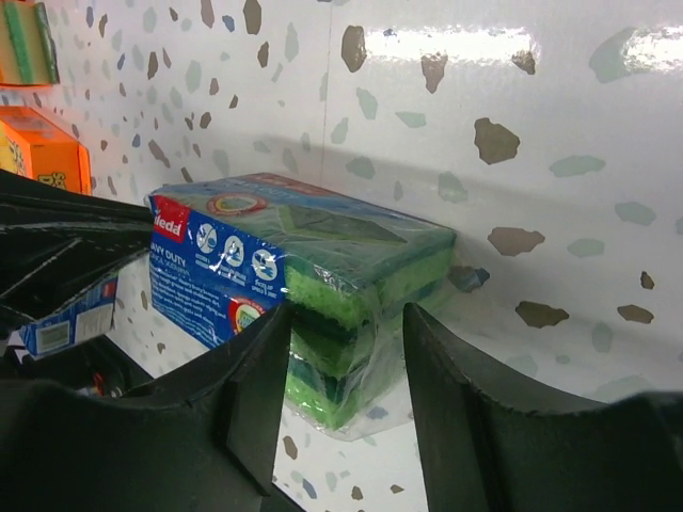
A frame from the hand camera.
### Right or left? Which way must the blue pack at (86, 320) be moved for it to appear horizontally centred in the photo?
right

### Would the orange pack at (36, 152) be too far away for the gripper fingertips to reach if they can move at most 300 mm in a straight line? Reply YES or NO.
YES

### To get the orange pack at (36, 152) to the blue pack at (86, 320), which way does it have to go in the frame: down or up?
down

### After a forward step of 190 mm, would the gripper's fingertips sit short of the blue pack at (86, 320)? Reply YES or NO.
NO

